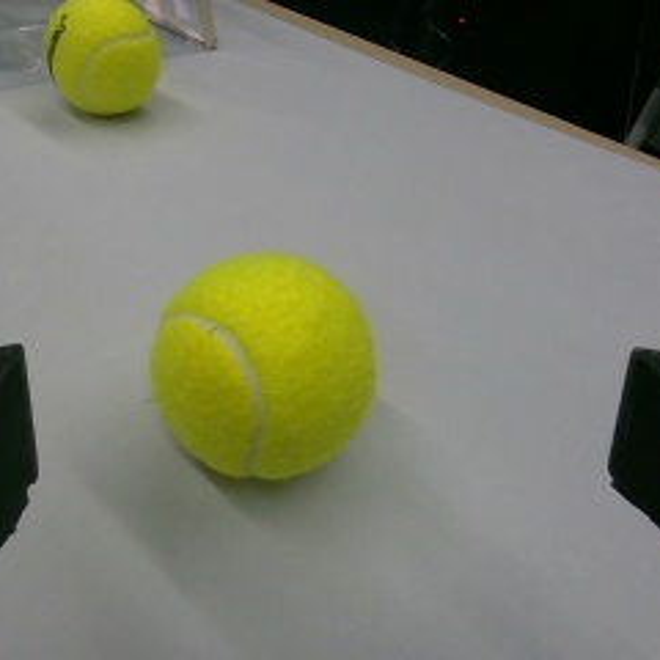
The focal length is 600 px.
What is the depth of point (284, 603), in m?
0.160
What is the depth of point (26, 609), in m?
0.150
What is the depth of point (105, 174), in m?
0.312
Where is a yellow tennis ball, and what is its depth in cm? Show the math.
Position in the image: (103, 56)
Edge pixels: (45, 57), (160, 57)
Span in pixels = 160 - 45 = 115 px
True span ≈ 6.4 cm
Distance from the camera = focal length × true span / span in pixels = 600 × 6.4 / 115 = 33.4 cm
